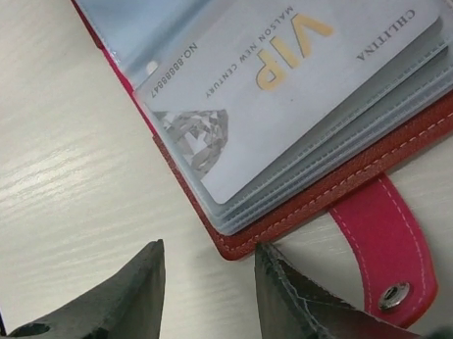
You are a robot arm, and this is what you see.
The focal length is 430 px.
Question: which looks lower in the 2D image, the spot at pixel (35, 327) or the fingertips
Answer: the spot at pixel (35, 327)

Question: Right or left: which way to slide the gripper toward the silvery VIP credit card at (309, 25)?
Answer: right

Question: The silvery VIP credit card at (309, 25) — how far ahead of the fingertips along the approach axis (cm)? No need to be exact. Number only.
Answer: 4

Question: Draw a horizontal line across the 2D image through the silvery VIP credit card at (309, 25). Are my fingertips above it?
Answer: no

